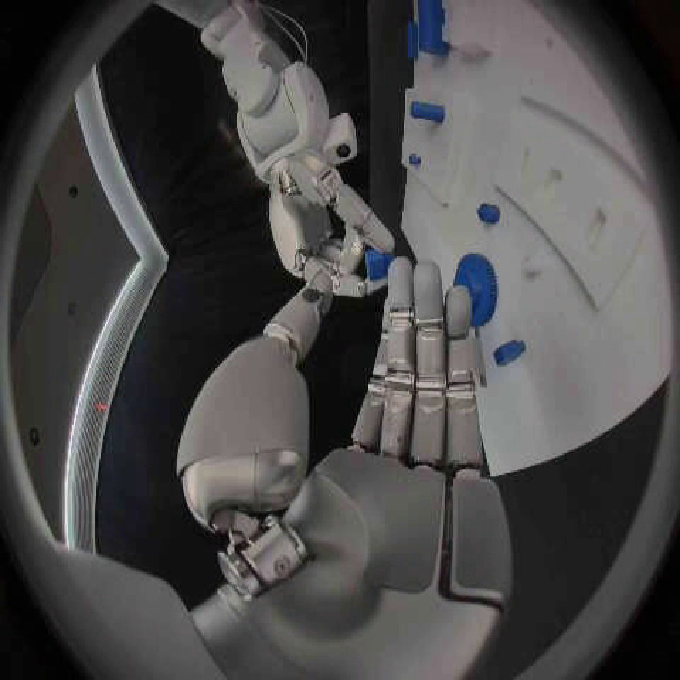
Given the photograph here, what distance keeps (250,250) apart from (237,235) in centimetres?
28.1

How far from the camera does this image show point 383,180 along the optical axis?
46.9 cm

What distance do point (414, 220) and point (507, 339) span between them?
0.802 ft

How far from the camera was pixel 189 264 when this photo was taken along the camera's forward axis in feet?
4.091

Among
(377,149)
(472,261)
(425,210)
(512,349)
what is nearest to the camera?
(512,349)

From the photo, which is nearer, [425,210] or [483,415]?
[483,415]

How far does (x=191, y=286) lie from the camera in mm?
1097

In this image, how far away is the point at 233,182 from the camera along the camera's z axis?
3.037 feet

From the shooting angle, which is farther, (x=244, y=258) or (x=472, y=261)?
(x=244, y=258)

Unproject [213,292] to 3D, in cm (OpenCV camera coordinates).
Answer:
(-82.4, -23.3, 102.7)

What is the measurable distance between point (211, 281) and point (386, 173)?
118.4cm

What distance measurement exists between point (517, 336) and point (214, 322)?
1164 millimetres

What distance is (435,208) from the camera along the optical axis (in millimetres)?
230

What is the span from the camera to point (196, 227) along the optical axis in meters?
1.266

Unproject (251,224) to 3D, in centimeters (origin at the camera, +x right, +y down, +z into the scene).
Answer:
(-74.5, -73.1, 132.9)

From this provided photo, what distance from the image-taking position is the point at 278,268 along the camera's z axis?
3.394 feet

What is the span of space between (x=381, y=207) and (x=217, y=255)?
1.279m

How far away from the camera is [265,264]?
1.070 m

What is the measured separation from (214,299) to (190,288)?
349 mm

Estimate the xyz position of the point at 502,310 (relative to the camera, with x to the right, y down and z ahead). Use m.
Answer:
(0.144, -0.021, 0.141)

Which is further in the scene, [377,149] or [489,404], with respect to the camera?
[377,149]

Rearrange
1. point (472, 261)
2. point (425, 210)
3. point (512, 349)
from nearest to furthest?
point (512, 349), point (472, 261), point (425, 210)

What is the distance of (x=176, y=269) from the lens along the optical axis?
1260 millimetres
